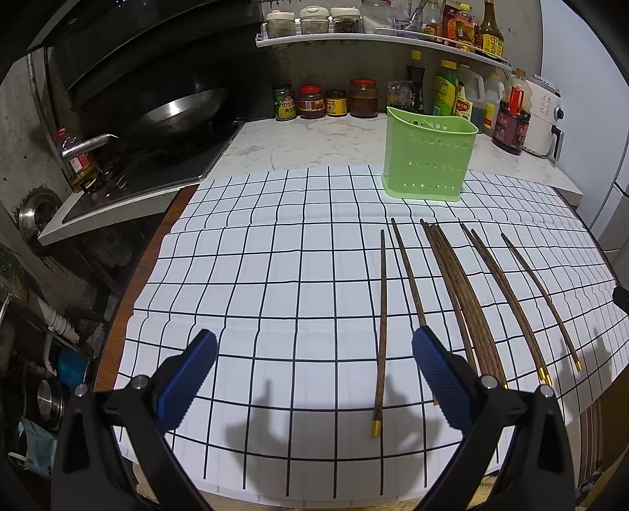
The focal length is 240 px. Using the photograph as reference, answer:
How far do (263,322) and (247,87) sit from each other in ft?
2.575

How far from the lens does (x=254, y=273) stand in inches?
11.60

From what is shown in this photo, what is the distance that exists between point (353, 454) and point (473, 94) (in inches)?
37.72

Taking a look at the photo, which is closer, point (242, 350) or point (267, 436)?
point (267, 436)

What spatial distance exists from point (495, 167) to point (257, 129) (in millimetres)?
708

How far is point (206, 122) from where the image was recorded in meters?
0.543

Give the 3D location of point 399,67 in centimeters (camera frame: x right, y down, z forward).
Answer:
(28.4, -65.3, 56.5)

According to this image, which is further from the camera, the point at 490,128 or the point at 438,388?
the point at 490,128

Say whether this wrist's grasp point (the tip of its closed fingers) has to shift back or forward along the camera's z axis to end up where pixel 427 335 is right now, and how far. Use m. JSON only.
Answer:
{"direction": "back", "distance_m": 0.036}

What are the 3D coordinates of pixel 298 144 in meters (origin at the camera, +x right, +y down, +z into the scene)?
(-0.038, -0.298, 0.549)

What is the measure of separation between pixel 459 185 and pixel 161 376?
443 mm

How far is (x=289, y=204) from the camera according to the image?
0.374 meters

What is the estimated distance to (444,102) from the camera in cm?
58.1

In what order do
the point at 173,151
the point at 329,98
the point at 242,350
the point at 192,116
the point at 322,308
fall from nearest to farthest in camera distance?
the point at 242,350
the point at 322,308
the point at 192,116
the point at 173,151
the point at 329,98

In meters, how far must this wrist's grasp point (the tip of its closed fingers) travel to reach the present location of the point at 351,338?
0.115

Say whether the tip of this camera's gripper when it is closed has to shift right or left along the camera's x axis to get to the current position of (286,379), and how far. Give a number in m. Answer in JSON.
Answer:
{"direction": "left", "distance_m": 0.025}

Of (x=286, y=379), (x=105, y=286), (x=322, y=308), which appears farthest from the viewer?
(x=105, y=286)

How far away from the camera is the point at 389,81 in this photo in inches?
22.76

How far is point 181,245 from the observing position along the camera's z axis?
0.338m

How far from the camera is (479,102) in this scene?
52.4cm

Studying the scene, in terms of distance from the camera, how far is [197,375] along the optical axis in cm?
8.2

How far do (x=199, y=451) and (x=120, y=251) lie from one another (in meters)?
1.043

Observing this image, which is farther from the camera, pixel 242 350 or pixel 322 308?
pixel 322 308

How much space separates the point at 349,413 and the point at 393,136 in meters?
0.351

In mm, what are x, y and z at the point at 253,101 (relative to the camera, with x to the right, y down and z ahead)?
(-207, -566, 680)

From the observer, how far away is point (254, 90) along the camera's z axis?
0.647m

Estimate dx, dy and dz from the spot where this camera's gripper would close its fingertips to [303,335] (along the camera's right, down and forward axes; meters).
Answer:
(-0.010, 0.036, 0.107)
